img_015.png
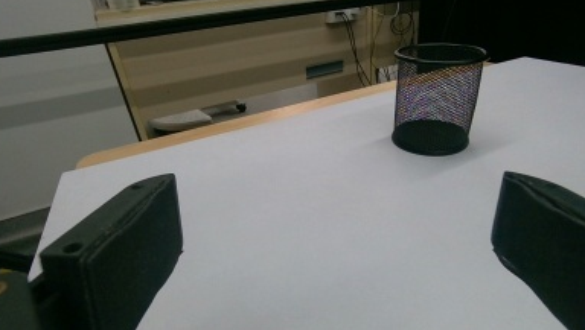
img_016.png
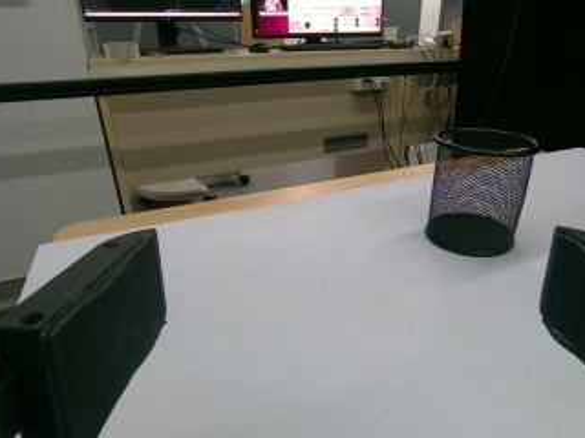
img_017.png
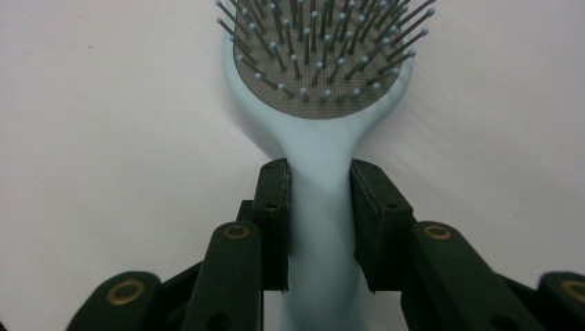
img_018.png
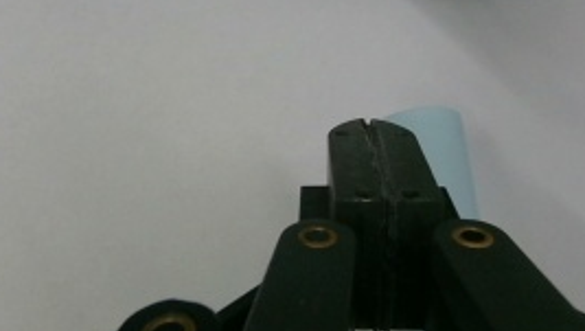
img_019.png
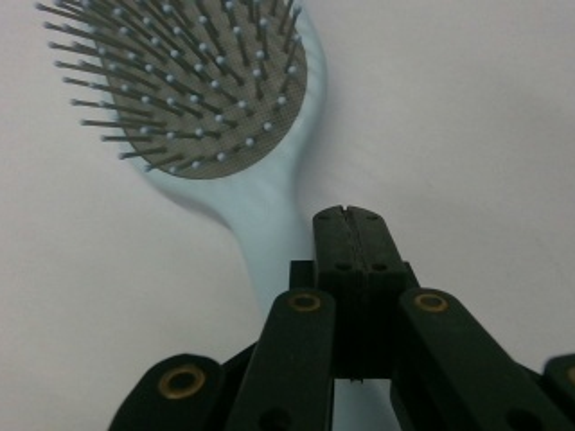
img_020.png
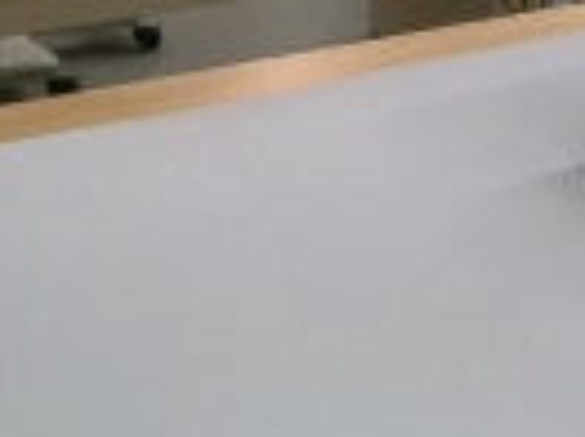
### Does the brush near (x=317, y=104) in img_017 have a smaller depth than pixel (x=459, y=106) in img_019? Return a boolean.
true

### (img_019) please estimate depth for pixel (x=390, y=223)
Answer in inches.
about 5.4 inches

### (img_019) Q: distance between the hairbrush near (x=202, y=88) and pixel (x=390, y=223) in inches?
about 3.0 inches

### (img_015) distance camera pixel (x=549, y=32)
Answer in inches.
about 48.5 inches

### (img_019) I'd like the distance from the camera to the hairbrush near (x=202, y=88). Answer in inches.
about 4.6 inches

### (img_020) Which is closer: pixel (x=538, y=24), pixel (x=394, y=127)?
pixel (x=394, y=127)

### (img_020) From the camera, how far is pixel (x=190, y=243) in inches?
about 14.2 inches

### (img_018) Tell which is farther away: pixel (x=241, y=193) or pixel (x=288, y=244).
pixel (x=241, y=193)

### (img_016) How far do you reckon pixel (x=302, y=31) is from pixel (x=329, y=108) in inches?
about 16.8 inches

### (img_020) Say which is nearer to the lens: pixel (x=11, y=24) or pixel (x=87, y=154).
pixel (x=87, y=154)

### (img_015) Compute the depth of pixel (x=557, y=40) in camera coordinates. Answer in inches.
about 47.8 inches

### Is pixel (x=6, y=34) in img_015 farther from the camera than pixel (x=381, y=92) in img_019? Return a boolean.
true

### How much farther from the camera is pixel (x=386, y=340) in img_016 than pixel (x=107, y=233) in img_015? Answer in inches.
7.7 inches

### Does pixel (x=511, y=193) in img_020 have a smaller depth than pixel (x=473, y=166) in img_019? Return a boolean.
false

